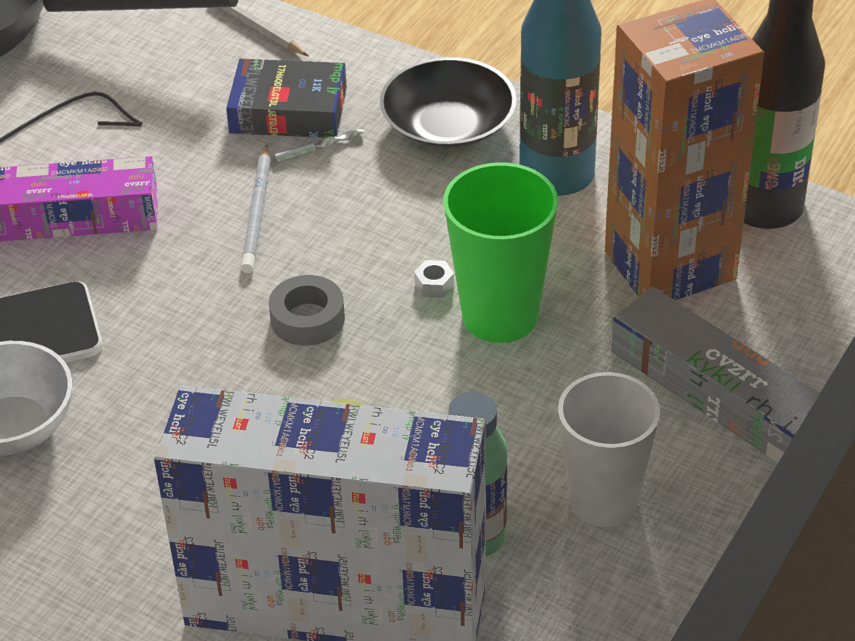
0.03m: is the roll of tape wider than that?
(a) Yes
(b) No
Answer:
(a)
